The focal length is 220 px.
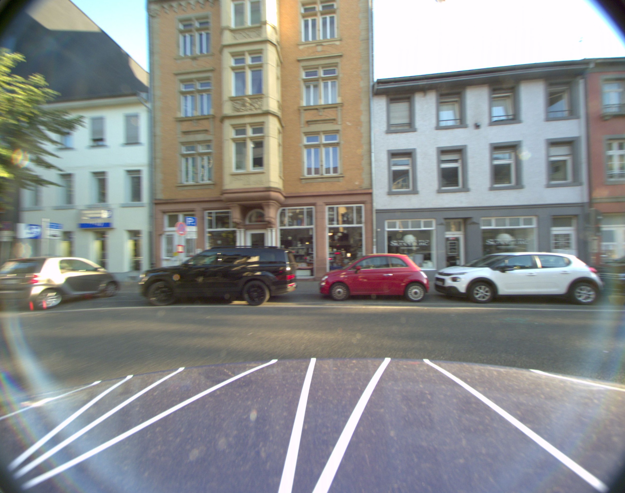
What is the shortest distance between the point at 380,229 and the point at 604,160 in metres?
10.2

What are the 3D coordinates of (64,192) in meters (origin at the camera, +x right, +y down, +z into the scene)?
(-14.74, -3.34, 13.01)

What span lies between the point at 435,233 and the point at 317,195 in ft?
19.8

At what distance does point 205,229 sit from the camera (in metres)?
11.9

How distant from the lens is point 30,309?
607 cm

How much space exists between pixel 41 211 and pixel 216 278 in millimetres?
15075

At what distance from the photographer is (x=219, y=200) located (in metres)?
11.5

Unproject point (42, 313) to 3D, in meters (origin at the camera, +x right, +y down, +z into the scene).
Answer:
(-7.72, 1.83, 6.23)

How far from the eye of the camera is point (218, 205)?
460 inches

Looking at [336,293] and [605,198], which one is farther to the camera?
[605,198]

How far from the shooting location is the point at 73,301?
7.15 m

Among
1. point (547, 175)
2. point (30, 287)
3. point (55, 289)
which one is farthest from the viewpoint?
point (547, 175)

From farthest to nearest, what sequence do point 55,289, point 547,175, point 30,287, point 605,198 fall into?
point 547,175 → point 605,198 → point 55,289 → point 30,287

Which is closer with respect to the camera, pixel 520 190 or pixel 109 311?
pixel 109 311

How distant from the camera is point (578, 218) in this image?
9.84 m

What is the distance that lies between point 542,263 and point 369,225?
20.4ft

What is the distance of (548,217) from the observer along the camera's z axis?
9.97m

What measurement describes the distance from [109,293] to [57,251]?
28.5ft

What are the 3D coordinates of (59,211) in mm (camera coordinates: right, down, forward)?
(-14728, -2169, 12700)

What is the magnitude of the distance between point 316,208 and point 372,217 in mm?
2819

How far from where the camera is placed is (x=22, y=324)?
17.8 ft

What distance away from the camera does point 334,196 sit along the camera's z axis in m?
11.2

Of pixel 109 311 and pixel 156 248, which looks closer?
pixel 109 311
